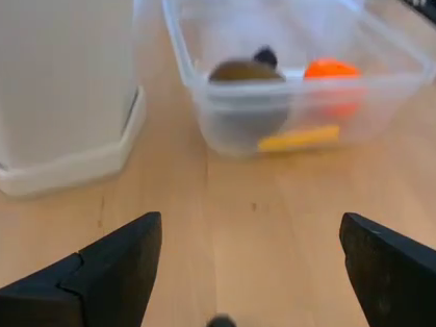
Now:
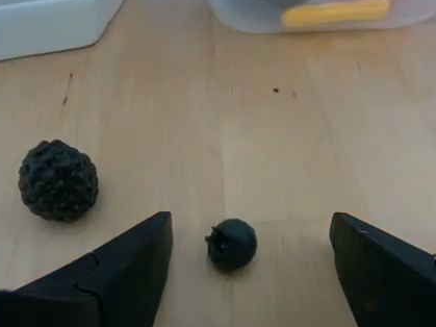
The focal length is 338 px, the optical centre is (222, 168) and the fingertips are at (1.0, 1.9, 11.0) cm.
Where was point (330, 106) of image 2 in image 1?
[294, 215]
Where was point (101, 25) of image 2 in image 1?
[123, 159]
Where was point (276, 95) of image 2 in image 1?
[254, 208]
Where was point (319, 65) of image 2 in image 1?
[287, 179]
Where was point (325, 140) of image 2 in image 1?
[290, 244]
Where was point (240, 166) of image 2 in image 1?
[228, 270]
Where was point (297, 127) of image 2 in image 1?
[269, 235]
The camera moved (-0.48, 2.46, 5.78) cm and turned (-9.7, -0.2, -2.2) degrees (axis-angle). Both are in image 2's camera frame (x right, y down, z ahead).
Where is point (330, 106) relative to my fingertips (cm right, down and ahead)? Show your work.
Same point in image 1: (294, 215)
Lens distortion: small
Without the rotation = (294, 215) rotated by (9.7, 0.2, 2.2) degrees = (294, 160)
Disparity in y = 160 − 106 = 54 px
Pixels from centre = 160 − 168 = -8 px
Depth = (focal length × move down − pixels from centre × move ahead) / disparity = (338 × 2.46 − (-8) × 5.78) / 54 = (831.48 − (-46.24)) / 54 = 877.72 / 54 = 16.3 cm
Right of the camera = (x − centre x) × depth / focal length = (330 − 222) × 16.3 / 338 = 5.2 cm
Down from the camera = (y − centre y) × depth / focal length = (106 − 168) × 16.3 / 338 = -3.0 cm
From the fingertips = (right, down, depth) − fingertips = (5.2, -3.0, 16.3) − (1.0, 1.9, 11.0) = (4.2, -4.9, 5.3) cm
Between the fingers? no
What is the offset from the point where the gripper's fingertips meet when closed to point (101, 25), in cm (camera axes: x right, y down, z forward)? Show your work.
Same point in image 1: (123, 159)
Lens distortion: small
Without the rotation = (123, 159) rotated by (9.7, 0.2, 2.2) degrees = (124, 97)
Disparity in y = 97 − 25 = 72 px
Pixels from centre = 97 − 168 = -71 px
Depth = (focal length × move down − pixels from centre × move ahead) / disparity = (338 × 2.46 − (-71) × 5.78) / 72 = (831.48 − (-410.38)) / 72 = 1241.86 / 72 = 17.2 cm
Right of the camera = (x − centre x) × depth / focal length = (101 − 222) × 17.2 / 338 = -6.2 cm
Down from the camera = (y − centre y) × depth / focal length = (25 − 168) × 17.2 / 338 = -7.3 cm
From the fingertips = (right, down, depth) − fingertips = (-6.2, -7.3, 17.2) − (1.0, 1.9, 11.0) = (-7.2, -9.2, 6.2) cm
Between the fingers? no
